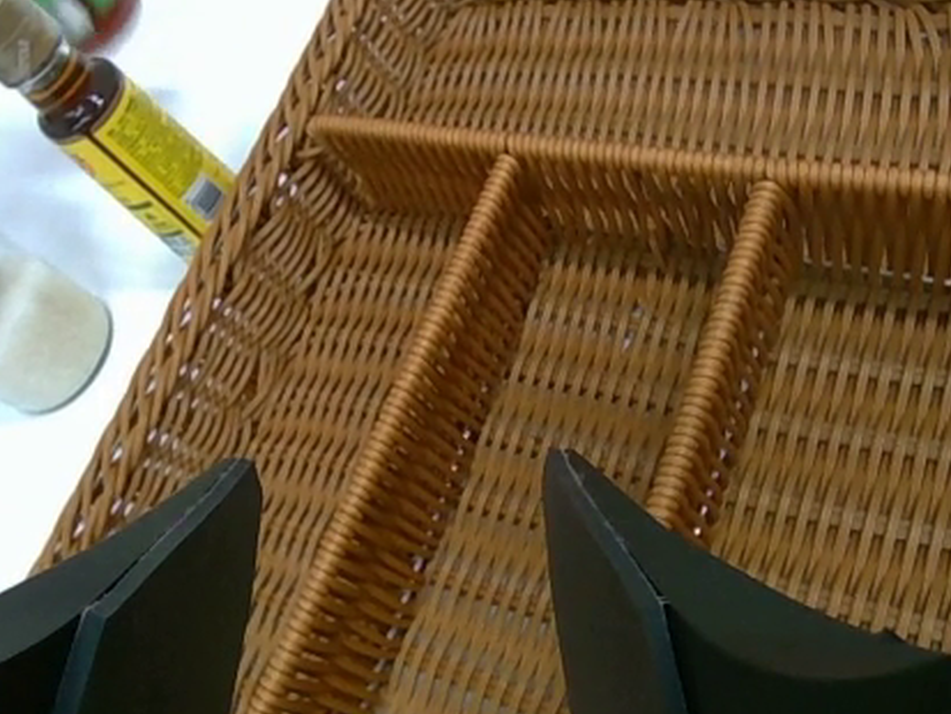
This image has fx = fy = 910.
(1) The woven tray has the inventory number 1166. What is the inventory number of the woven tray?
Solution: The inventory number of the woven tray is 1166.
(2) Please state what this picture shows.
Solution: The picture shows an empty, woven brown tray with dividers, seen from above between two dark gripper fingers, with a few items on a white surface beside it.
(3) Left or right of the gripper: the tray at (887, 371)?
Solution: right
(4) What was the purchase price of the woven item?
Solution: The photo cannot show that.
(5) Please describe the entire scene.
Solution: A brown wicker tray divided into several empty compartments fills most of the view. To its left, on a white surface, are a bottle with a yellow label and a pale, rounded object, with a blurred red and green item near the top corner. Two dark gripper fingers extend into the view from the bottom.
